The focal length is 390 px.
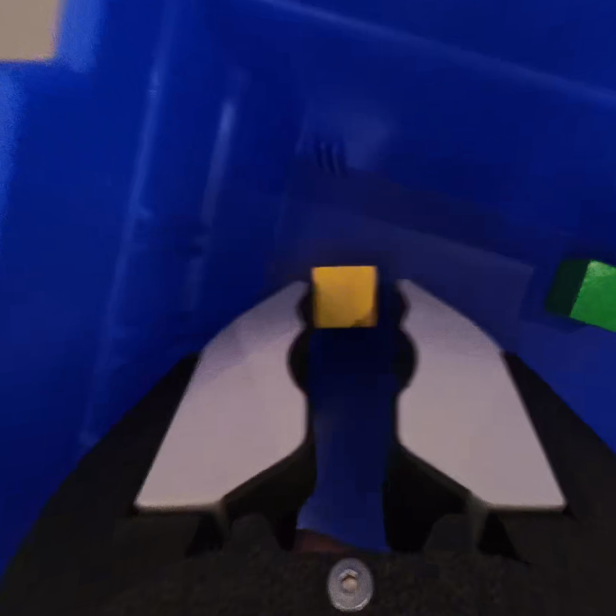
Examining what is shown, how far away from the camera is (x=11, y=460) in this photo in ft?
0.238

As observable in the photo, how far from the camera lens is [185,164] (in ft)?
0.305

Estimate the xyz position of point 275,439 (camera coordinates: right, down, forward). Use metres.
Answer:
(-0.005, 0.024, 0.073)

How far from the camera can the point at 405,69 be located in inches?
3.14

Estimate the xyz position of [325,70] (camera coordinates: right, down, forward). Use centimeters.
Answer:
(0.5, -5.4, 9.0)

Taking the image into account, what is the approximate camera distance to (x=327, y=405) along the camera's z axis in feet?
0.508

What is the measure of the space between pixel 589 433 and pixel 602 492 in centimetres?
1.3

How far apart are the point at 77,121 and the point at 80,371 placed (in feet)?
0.146

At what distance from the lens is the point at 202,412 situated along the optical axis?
0.081 m

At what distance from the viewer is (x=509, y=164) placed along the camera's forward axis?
0.103 meters

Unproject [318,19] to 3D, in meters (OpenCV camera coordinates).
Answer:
(0.003, -0.055, 0.074)

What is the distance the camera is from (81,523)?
0.210 feet

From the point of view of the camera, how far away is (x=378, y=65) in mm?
81

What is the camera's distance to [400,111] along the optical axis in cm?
9.6

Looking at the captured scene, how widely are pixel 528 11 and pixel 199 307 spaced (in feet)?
0.317

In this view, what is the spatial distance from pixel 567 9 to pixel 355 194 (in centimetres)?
9.4
